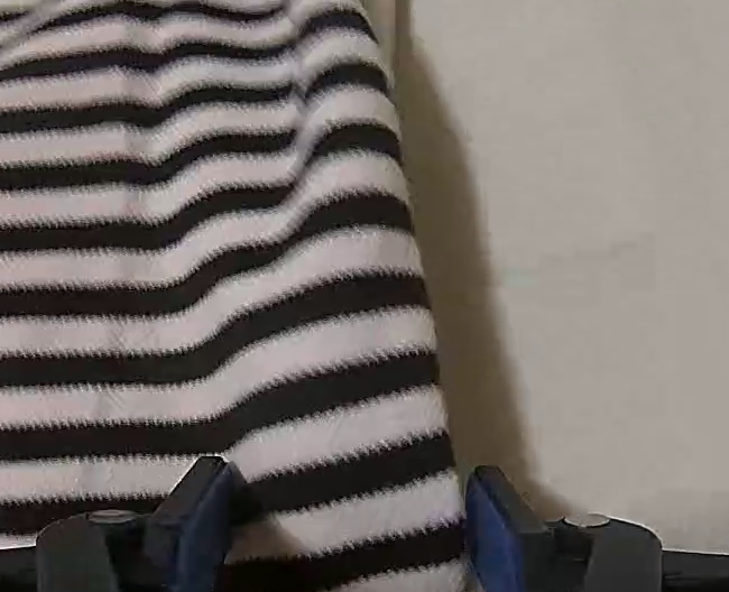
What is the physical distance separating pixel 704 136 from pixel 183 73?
0.13m

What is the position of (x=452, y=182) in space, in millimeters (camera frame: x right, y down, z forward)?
(23, -30, 217)

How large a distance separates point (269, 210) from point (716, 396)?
109 millimetres

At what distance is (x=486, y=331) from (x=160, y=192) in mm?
84

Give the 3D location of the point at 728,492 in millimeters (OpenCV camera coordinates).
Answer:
(82, 45, 173)

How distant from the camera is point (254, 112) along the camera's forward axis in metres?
0.17

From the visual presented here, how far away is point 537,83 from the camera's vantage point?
0.718ft

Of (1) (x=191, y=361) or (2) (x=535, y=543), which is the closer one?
(2) (x=535, y=543)

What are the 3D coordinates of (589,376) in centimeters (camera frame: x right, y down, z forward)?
(5.3, 1.9, 19.1)

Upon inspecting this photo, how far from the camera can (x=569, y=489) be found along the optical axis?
0.18 metres

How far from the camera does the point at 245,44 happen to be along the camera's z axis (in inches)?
7.27

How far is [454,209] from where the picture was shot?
0.703 ft

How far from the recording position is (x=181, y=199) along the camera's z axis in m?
0.17

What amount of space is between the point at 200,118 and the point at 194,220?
0.084 ft

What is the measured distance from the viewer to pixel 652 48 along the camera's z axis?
0.696 feet

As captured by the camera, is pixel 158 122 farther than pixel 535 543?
Yes

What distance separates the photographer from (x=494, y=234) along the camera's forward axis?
0.686ft

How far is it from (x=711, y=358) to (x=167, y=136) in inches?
5.29

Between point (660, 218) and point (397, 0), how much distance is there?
104 mm

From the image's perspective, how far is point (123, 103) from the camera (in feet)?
0.61
